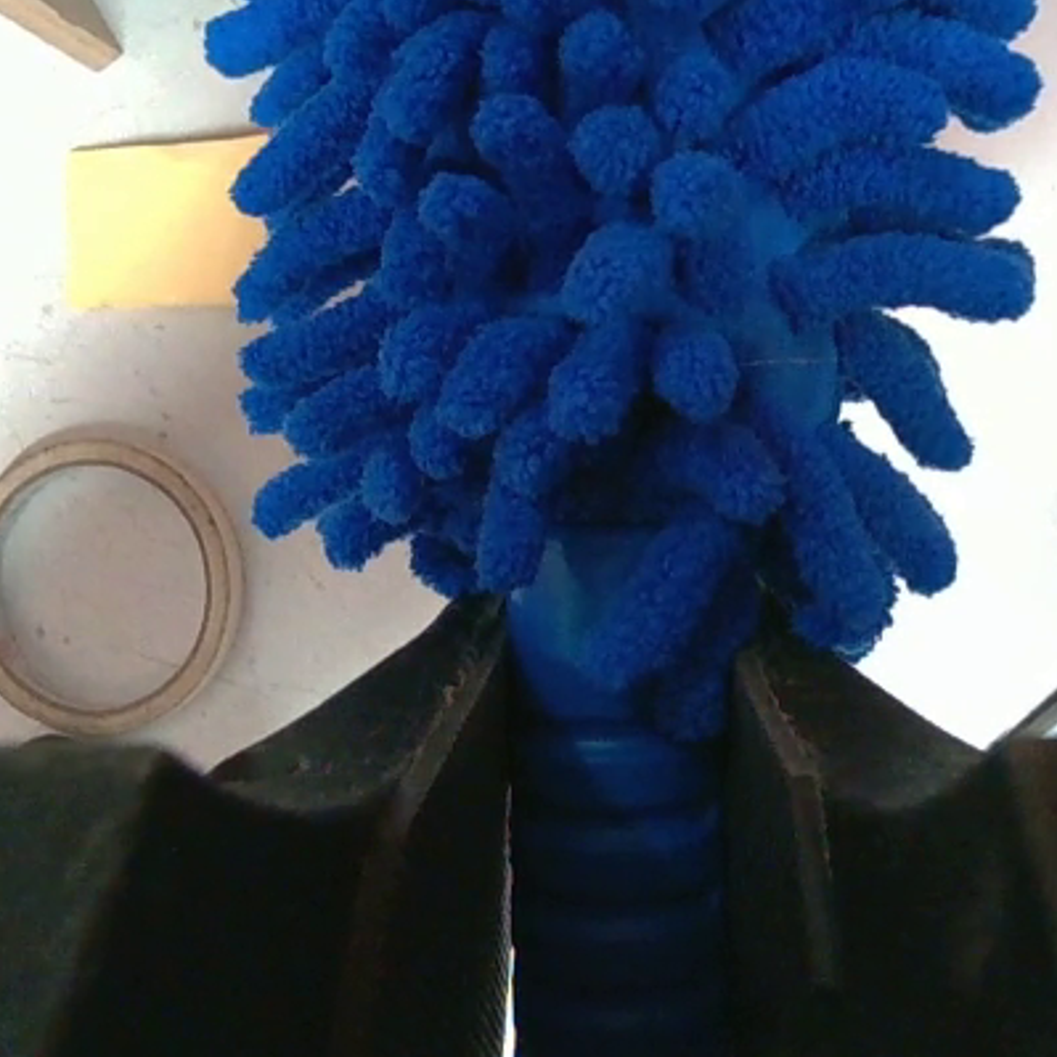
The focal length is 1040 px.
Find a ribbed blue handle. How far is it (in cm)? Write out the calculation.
Pixel: (618, 936)
Endpoints: (512, 811), (718, 805)
Size in the image = sqrt((718 - 512)^2 + (811 - 805)^2) = 206 px
Actual size ≈ 2.1 cm
Distance = focal length * actual size / size in the image = 1040 * 2.1 / 206 = 10.6 cm
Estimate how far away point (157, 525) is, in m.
0.331
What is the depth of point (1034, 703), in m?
0.302
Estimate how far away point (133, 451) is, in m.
0.329
